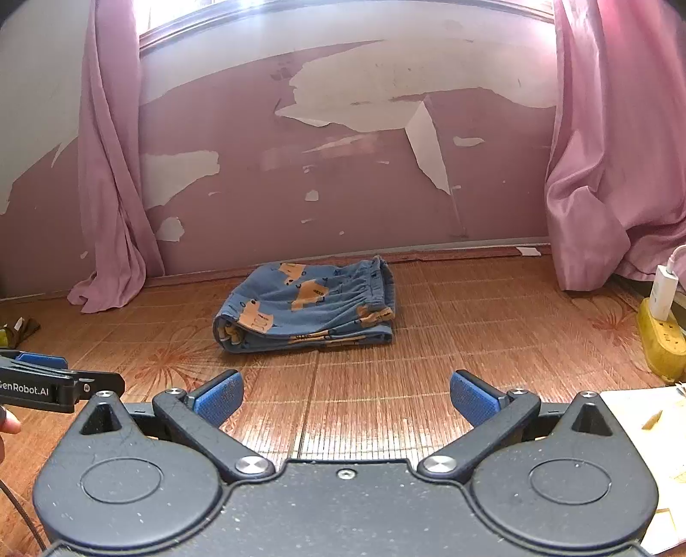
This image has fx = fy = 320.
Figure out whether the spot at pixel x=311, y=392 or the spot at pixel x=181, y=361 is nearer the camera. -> The spot at pixel x=311, y=392.
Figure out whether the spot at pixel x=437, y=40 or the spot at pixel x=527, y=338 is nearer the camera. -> The spot at pixel x=527, y=338.
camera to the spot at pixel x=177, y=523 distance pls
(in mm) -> Approx. 35 millimetres.
